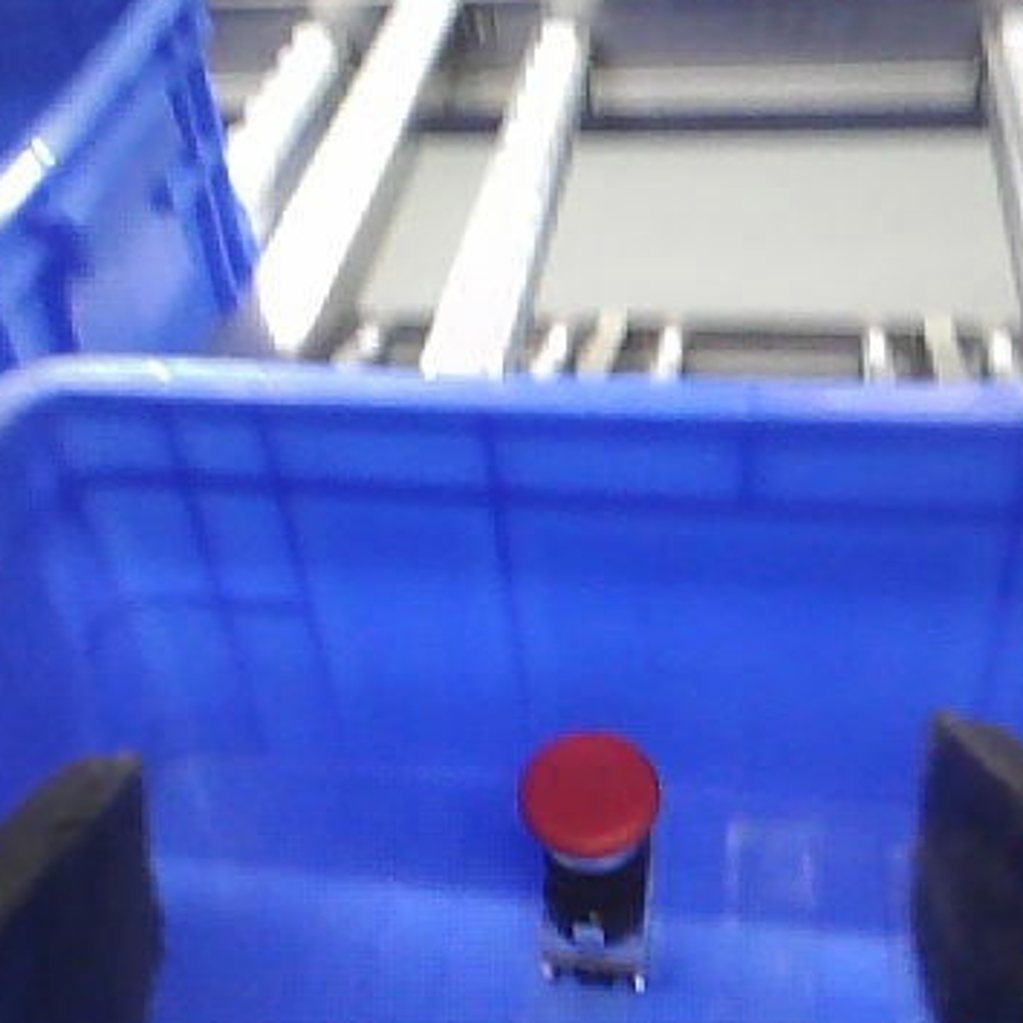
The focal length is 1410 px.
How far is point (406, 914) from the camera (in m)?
0.429
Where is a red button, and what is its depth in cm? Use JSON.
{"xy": [590, 784], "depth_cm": 37.1}
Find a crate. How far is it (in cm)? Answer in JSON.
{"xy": [327, 590], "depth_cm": 41.8}
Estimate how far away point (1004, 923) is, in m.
0.099
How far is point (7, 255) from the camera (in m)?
0.479
